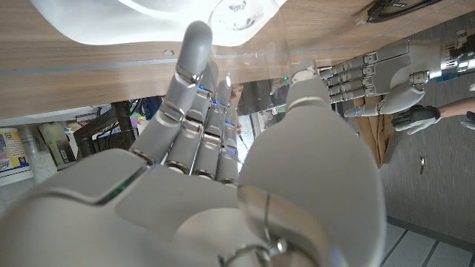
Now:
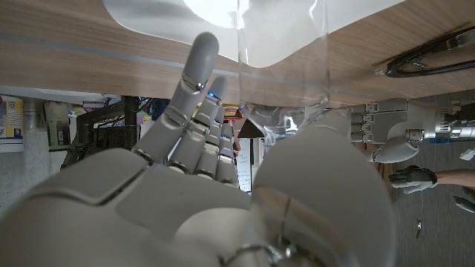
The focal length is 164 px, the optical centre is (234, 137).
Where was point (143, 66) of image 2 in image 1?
[122, 71]
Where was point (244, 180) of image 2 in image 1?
hidden
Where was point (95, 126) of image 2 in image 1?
[94, 137]
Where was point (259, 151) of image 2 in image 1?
[260, 127]
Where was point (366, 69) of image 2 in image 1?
[347, 21]
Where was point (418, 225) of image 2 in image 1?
[422, 161]
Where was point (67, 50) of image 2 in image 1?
[42, 73]
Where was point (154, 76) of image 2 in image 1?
[135, 77]
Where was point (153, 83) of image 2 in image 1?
[137, 84]
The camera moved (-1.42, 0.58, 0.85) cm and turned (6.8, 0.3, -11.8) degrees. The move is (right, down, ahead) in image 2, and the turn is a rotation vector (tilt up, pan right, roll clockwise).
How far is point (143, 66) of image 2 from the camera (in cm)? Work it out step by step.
In image 1: (122, 71)
Lens distortion: small, but non-square pixels can throw off triangulation
Depth ≈ 29.5 cm
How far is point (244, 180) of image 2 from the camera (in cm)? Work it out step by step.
In image 1: hidden, so can't triangulate
Depth ≈ 256.5 cm
